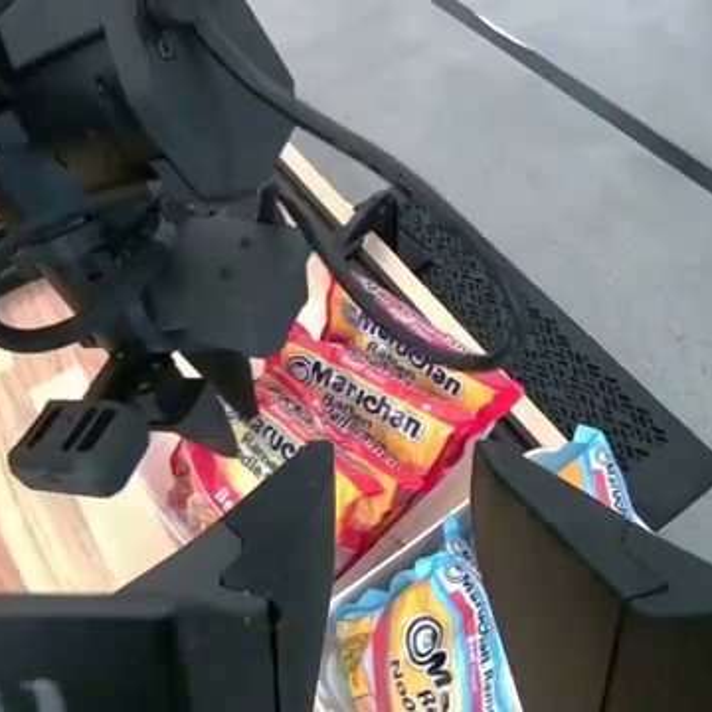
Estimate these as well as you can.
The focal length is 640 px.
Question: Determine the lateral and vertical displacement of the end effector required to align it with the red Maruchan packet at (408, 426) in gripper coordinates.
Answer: 0.026 meters to the right, 0.115 meters down

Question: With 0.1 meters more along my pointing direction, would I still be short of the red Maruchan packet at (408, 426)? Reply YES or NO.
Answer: YES

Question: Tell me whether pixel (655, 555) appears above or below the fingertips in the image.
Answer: Below

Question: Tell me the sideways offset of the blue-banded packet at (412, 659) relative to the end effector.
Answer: 0.018 meters to the right

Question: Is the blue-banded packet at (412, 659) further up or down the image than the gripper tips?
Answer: Down

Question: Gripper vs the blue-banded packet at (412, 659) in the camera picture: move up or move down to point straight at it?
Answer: Down

